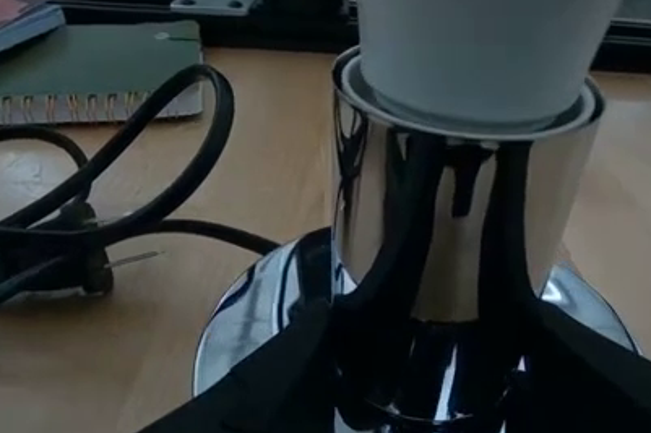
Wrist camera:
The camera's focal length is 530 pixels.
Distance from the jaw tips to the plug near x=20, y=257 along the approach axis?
5.4 cm.
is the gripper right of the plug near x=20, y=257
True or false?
True.
